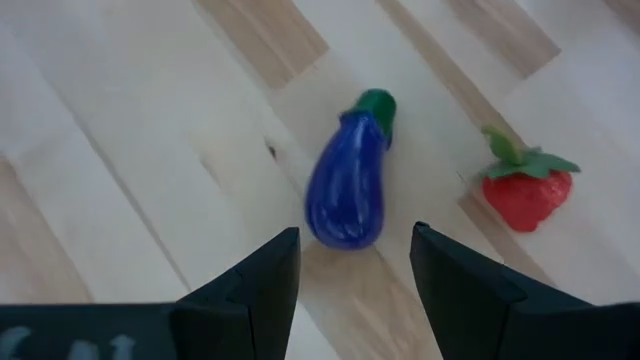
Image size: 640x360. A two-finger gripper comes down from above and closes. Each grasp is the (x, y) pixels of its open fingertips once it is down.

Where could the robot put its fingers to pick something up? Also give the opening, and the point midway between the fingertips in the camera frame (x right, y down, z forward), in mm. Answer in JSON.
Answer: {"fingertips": [[447, 174], [582, 190]], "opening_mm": 58, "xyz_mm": [84, -1, 143]}

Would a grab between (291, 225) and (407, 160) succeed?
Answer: Yes

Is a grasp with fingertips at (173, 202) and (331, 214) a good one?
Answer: No

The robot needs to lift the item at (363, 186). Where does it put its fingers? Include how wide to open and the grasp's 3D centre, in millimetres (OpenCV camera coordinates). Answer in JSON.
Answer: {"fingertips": [[294, 161], [402, 174]], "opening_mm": 51, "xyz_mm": [11, -8, 152]}

